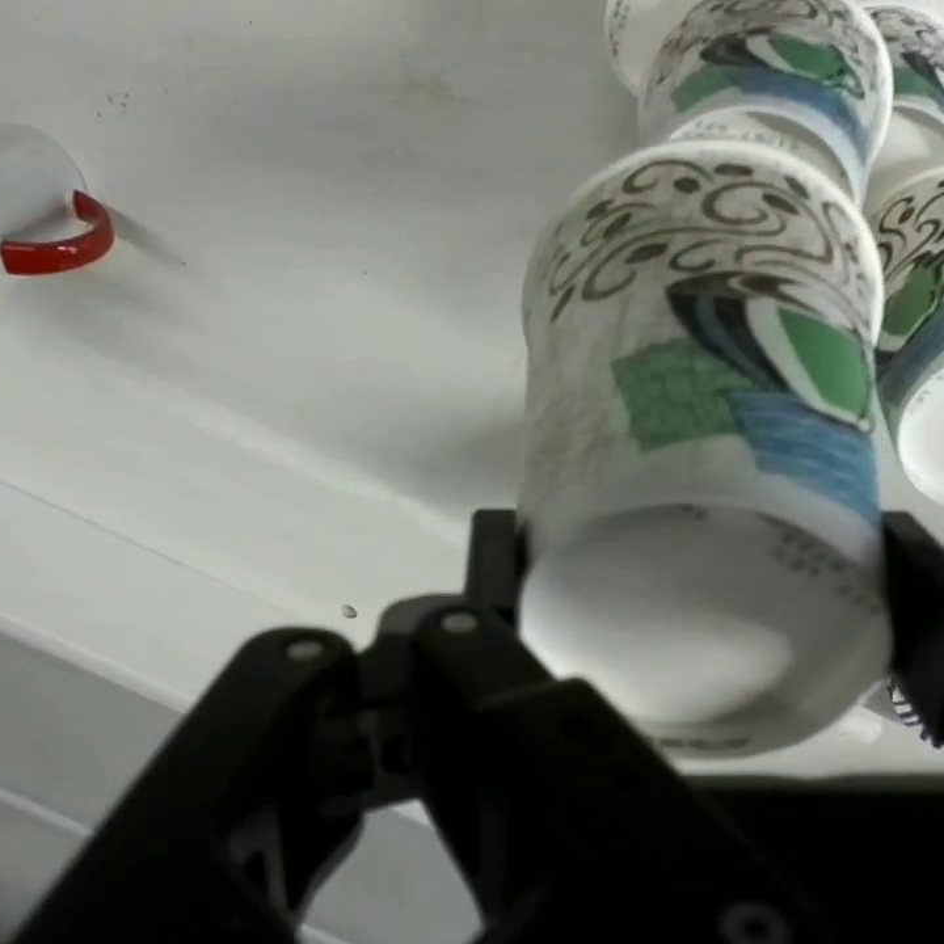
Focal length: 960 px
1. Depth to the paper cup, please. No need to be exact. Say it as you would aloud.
fifteen centimetres
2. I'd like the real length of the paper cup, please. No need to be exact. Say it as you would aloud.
twelve centimetres
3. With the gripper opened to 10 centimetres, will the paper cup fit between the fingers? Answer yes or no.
yes
